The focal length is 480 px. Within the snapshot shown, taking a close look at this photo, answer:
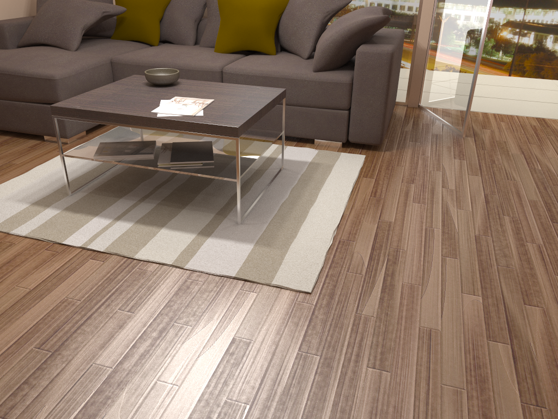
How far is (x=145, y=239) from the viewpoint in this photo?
248 centimetres

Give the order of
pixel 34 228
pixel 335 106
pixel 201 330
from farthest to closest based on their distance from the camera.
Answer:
pixel 335 106 > pixel 34 228 > pixel 201 330

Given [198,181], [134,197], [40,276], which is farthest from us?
[198,181]

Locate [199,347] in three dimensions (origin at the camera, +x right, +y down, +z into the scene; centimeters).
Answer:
(-30, 52, 182)

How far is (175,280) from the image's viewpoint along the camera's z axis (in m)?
2.19

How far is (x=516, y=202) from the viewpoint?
117 inches

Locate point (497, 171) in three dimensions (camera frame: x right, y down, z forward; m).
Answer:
(1.55, -0.27, 3.41)

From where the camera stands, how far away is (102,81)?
3941 millimetres

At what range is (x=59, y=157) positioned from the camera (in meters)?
3.46

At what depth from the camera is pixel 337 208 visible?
2.84 meters

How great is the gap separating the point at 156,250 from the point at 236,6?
2.58 meters

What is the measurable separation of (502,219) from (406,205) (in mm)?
542

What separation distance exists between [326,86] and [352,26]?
1.47ft

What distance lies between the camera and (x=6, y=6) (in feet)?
15.4

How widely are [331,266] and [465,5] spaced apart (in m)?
2.81

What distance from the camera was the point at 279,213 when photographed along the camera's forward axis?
9.09 feet

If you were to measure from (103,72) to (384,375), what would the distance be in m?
3.33

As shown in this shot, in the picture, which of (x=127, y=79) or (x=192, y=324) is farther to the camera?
(x=127, y=79)

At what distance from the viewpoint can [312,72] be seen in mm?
3610

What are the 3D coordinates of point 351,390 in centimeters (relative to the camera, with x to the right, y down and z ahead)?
(25, 62, 165)

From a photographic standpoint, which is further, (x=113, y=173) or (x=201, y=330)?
(x=113, y=173)

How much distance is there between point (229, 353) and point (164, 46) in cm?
348

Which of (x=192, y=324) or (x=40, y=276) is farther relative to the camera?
(x=40, y=276)
